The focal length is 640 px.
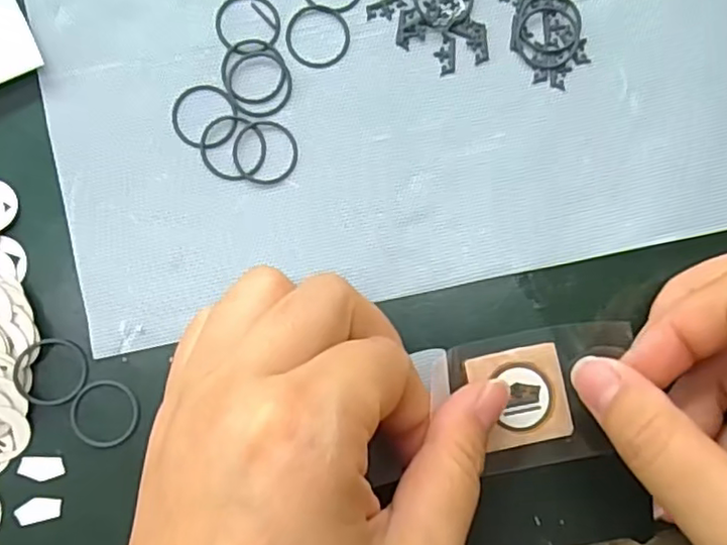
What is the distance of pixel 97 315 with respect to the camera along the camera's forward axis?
200mm

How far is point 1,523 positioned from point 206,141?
13.3cm

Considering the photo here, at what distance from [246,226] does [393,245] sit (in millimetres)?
48

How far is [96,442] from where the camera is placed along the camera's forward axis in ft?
0.646

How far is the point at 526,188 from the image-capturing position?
0.208 metres

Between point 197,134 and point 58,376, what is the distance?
87 millimetres

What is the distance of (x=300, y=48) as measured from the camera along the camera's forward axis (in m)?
0.210

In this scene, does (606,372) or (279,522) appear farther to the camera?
(606,372)

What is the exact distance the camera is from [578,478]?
7.91 inches

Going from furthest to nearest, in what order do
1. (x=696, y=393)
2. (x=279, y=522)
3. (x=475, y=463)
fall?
(x=696, y=393), (x=475, y=463), (x=279, y=522)

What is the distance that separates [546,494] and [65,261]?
0.168 meters

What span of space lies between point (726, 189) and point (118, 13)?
0.205m

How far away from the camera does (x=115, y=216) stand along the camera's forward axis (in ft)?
0.667

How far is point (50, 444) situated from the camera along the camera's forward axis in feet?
0.644

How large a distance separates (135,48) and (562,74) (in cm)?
13.9

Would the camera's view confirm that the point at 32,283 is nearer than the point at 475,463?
No

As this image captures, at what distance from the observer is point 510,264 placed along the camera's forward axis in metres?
0.205

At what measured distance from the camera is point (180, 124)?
0.206 meters

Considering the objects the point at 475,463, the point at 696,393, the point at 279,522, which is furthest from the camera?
the point at 696,393

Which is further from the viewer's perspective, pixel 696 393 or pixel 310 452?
pixel 696 393

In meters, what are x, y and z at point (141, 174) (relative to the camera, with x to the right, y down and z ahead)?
(-0.070, -0.031, 0.204)

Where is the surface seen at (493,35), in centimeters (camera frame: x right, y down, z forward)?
(4.3, -7.8, 21.4)

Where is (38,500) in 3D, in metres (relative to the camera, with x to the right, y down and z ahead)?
(-0.099, 0.069, 0.194)
